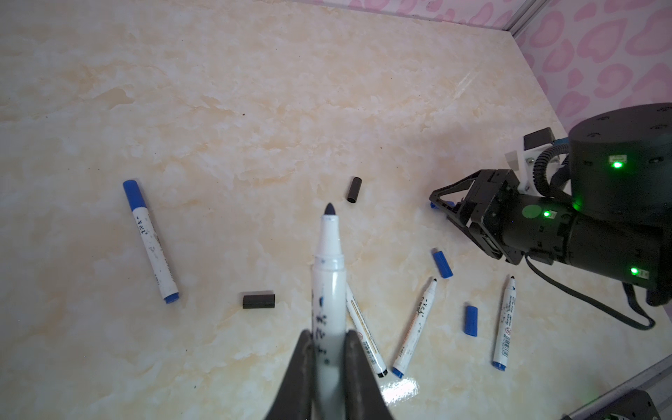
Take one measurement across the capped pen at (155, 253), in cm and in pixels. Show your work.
True span ≈ 13.8 cm
Endpoints: (129, 180), (173, 302)
Span in pixels = √((173 - 129)² + (302 - 180)²) = 130 px
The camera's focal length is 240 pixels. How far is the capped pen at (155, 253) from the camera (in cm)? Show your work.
Distance = focal length × true span / span in pixels = 240 × 13.8 / 130 = 25.5 cm
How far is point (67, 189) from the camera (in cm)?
25.8
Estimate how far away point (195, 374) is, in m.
0.23
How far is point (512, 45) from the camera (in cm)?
59.7
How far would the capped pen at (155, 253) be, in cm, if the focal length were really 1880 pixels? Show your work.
Distance = focal length × true span / span in pixels = 1880 × 13.8 / 130 = 199.6 cm
